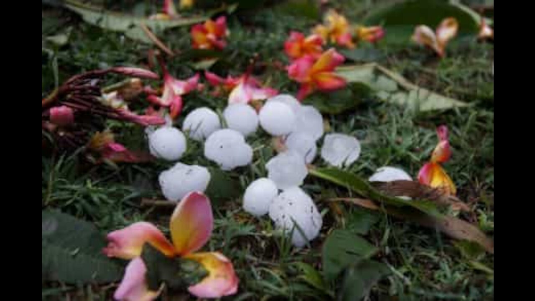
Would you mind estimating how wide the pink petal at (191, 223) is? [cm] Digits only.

2.1

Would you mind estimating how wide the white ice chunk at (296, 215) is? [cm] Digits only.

3.0

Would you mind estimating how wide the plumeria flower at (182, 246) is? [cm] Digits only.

5.8

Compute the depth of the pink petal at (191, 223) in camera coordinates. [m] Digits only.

0.426

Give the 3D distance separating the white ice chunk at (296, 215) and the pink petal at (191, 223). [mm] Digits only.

64

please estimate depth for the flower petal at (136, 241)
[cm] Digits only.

42.2

